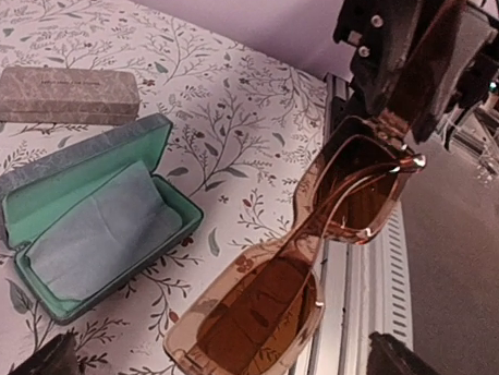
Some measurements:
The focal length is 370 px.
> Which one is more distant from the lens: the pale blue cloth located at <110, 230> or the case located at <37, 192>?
The pale blue cloth.
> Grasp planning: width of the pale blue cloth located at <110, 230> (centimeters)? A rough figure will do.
Around 7 centimeters.
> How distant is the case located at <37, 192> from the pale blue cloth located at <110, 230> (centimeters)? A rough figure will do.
Around 8 centimeters.
